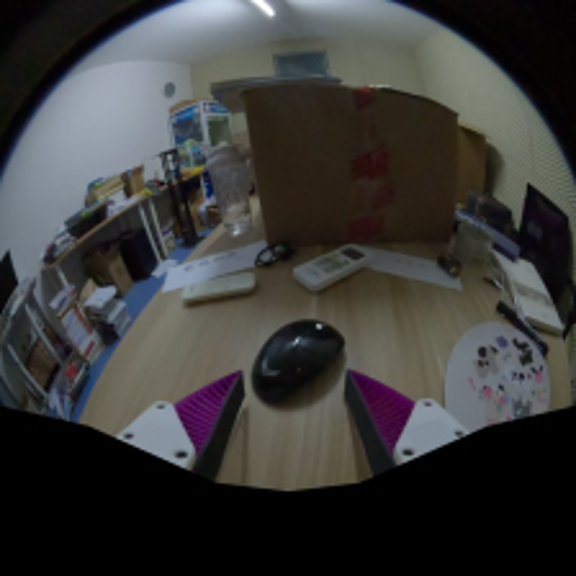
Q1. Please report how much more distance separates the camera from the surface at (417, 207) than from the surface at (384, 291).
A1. Approximately 2.4 inches.

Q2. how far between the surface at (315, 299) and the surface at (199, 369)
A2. Approximately 6.9 inches.

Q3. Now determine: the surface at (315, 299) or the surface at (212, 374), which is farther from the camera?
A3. The surface at (315, 299).

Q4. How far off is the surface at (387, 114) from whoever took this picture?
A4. Approximately 10.3 inches.

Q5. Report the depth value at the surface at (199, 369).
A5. Approximately 9.1 inches.

